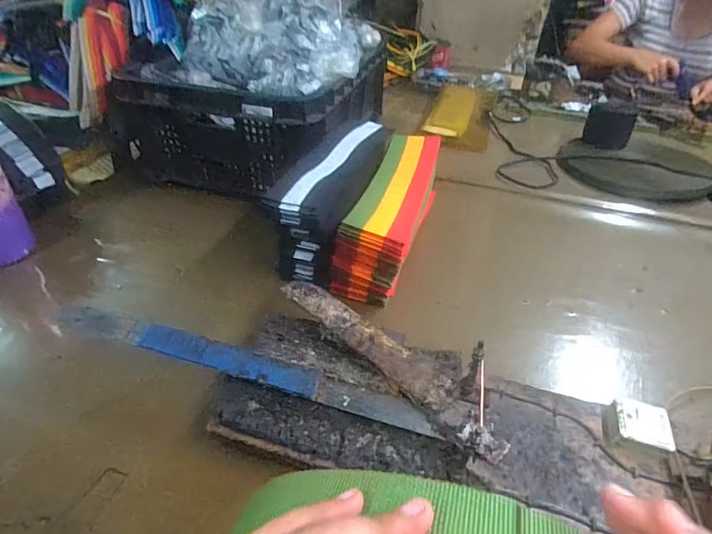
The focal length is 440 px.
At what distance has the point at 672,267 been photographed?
0.695 meters

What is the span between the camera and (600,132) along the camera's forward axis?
1.004 m

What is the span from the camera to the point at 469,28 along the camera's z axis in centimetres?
159.7

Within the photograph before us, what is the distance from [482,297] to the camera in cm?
62.1

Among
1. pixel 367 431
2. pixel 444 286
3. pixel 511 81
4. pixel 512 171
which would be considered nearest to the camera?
pixel 367 431

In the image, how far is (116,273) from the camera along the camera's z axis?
0.665 m

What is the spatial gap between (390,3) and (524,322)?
1.929 meters

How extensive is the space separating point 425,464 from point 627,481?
18.5 cm

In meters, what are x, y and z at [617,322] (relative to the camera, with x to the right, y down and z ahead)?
(0.355, 0.075, 0.596)

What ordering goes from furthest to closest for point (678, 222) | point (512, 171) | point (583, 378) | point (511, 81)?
point (511, 81)
point (512, 171)
point (678, 222)
point (583, 378)

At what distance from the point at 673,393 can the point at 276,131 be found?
2.070 feet

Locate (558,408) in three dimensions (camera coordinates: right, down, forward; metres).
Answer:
(0.206, 0.145, 0.448)

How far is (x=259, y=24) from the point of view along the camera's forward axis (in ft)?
2.628

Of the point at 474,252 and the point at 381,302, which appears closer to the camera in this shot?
the point at 381,302

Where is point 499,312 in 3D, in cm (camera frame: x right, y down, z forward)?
(19.8, 6.3, 60.6)

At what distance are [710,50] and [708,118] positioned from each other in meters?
0.636

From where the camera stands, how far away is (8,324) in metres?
0.705

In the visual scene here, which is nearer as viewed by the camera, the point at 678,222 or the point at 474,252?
the point at 474,252

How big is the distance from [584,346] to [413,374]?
28.2 cm

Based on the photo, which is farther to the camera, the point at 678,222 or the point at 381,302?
the point at 678,222

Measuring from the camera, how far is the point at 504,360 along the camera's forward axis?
0.548 meters

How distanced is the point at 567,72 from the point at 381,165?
839 mm

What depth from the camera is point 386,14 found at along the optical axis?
6.629ft
